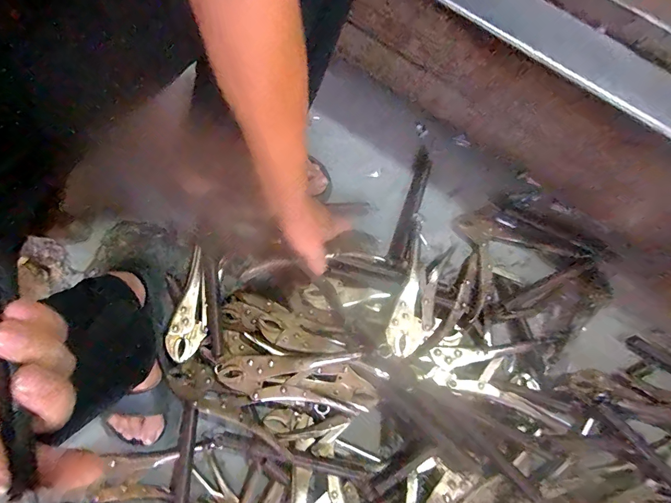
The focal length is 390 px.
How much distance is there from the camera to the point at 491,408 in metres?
0.589

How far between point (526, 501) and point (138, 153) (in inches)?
29.84

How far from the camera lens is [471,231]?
0.710 meters

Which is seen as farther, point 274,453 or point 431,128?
point 431,128

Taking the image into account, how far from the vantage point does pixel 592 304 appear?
2.217 feet

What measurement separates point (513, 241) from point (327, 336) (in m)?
0.375

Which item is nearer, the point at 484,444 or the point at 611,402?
the point at 484,444

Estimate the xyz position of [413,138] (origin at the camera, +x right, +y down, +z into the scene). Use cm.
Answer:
(14.5, -21.4, 75.4)

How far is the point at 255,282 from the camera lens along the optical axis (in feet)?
2.052

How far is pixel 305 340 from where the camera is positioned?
593 mm

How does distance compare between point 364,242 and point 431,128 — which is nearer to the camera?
point 364,242

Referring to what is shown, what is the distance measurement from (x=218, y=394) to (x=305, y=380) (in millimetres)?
127

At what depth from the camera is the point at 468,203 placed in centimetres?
73.0

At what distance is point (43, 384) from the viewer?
7.44 inches

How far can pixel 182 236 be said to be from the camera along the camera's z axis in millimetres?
616

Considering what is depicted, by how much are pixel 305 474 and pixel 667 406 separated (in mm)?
563

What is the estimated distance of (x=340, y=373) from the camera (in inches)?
22.58

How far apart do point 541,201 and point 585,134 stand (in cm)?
22.7

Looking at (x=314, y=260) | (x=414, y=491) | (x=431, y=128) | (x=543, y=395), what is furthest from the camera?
(x=431, y=128)

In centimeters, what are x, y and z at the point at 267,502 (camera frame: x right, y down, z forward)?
(-9.8, 35.6, 54.4)

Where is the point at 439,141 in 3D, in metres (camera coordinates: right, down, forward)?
(0.191, -0.206, 0.751)

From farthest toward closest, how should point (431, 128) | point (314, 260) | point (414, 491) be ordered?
point (431, 128) > point (414, 491) > point (314, 260)

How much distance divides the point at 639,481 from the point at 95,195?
91.3 cm
